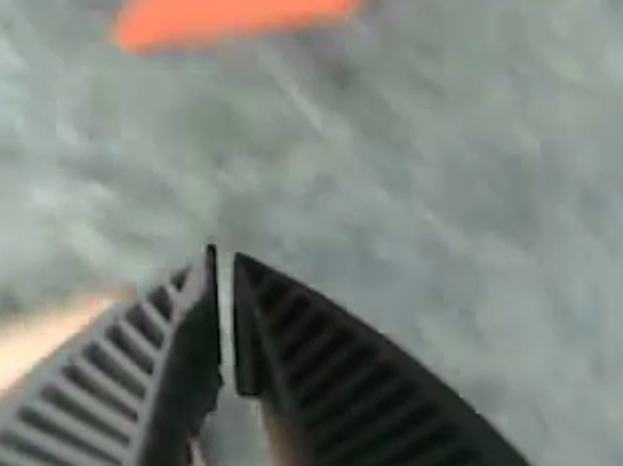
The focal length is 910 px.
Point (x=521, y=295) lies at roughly 0.15 metres from the camera.
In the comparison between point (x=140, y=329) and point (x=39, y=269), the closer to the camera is point (x=140, y=329).
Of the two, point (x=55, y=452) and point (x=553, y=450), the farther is point (x=553, y=450).
